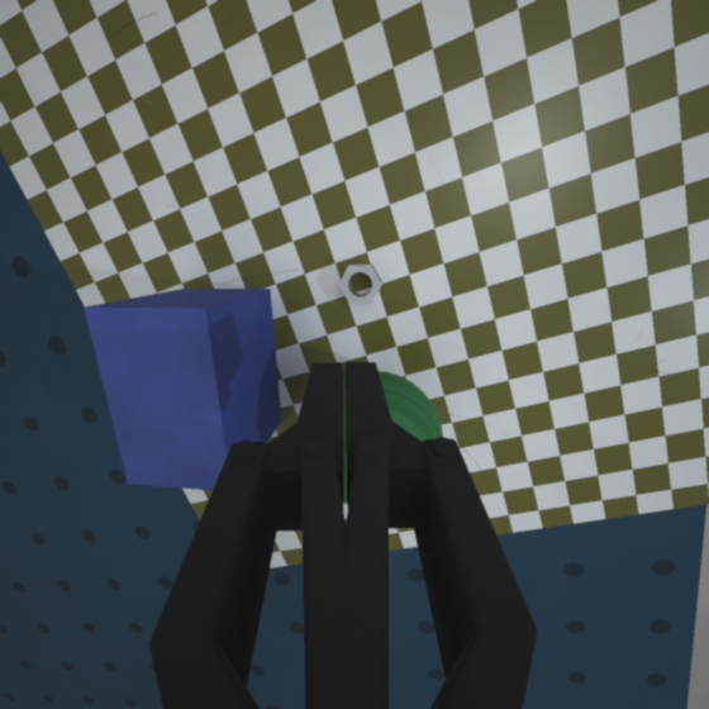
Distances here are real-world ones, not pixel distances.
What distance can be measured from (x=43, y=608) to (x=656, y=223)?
0.533 m

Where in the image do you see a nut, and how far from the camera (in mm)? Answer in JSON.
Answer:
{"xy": [347, 284], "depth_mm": 171}

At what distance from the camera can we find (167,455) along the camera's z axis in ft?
0.490

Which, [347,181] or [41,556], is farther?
[41,556]

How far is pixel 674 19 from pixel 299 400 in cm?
23.8

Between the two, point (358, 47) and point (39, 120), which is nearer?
point (358, 47)

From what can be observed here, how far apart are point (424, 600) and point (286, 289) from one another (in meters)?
0.237

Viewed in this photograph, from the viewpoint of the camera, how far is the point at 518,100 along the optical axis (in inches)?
5.82

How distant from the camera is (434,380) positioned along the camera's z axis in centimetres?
19.1

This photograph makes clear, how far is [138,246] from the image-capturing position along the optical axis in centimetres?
19.1

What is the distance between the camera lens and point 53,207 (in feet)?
0.626

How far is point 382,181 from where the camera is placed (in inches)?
6.47

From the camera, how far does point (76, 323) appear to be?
213mm

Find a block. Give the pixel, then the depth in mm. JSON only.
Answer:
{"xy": [186, 380], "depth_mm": 137}

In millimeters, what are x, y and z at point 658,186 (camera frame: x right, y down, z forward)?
(135, -74, 150)

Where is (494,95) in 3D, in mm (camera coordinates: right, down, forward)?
(61, -114, 148)

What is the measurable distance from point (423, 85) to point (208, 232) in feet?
0.415

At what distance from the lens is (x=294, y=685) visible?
29.2 cm
